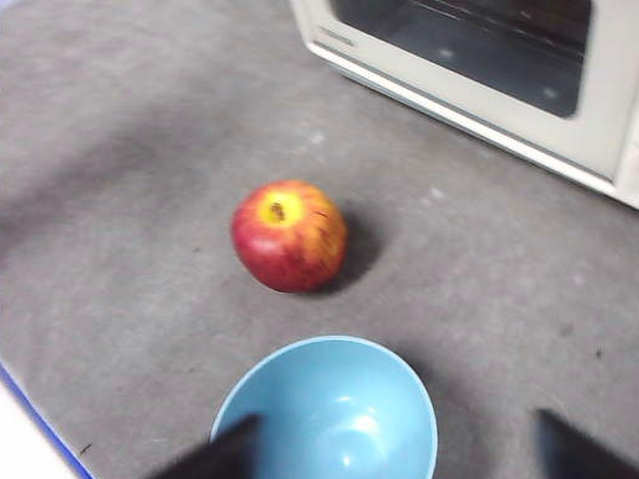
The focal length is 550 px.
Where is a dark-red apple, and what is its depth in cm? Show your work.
Position in the image: (288, 236)
Edge pixels: (249, 195), (332, 278)
Apparent size = √((332 - 249)² + (278 - 195)²) = 117 px
Actual size ≈ 7.8 cm
Depth = focal length · actual size / apparent size = 550 · 7.8 / 117 = 36.7 cm
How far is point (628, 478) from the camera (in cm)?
8.9
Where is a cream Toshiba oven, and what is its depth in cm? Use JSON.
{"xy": [574, 87], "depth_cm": 33.2}
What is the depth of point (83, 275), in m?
0.433
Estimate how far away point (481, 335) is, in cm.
35.9
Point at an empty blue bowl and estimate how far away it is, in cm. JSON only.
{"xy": [328, 451], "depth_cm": 33.3}
